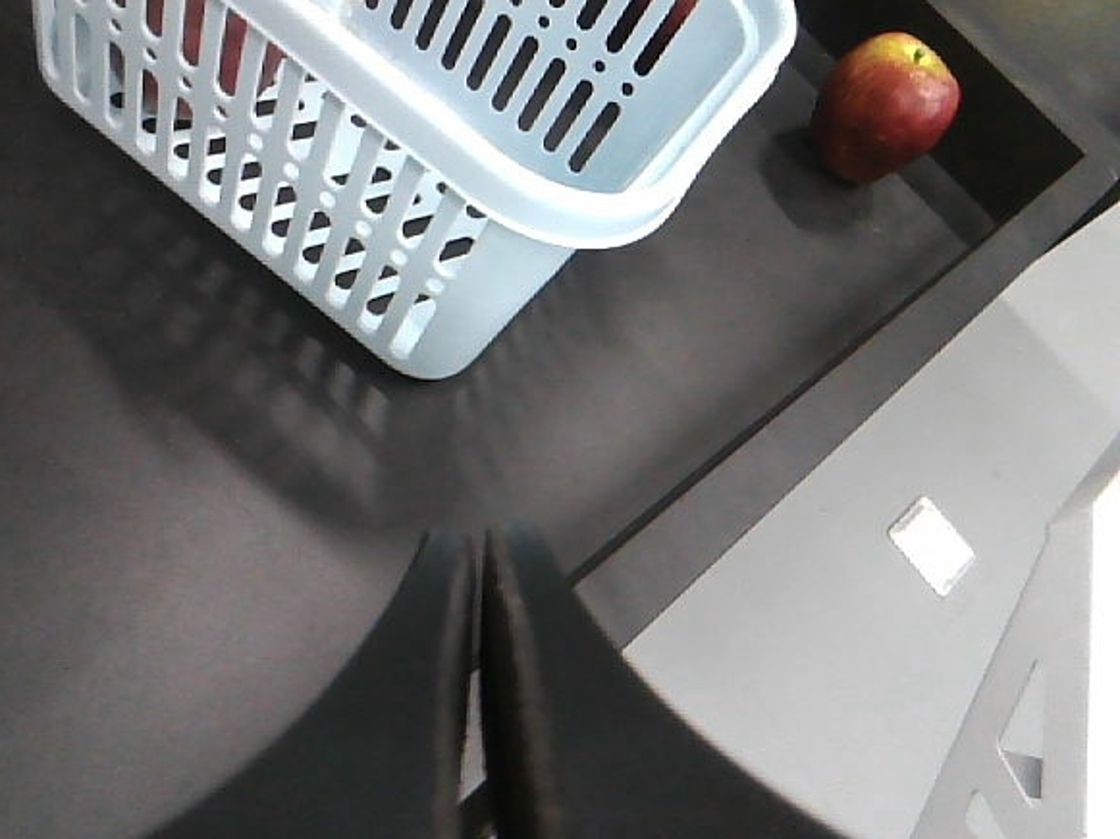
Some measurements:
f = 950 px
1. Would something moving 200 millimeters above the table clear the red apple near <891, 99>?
yes
